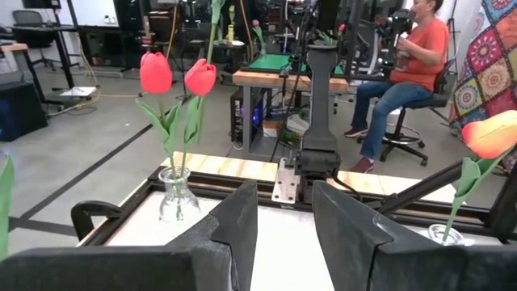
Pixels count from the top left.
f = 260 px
- To line up the gripper with the green leaf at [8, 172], which way, right or left, should the gripper be moved in the camera's view? Return JSON.
- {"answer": "left"}
- With the camera held level facing north, which way from centre lies the green leaf, west or east? Return JSON.
- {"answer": "west"}
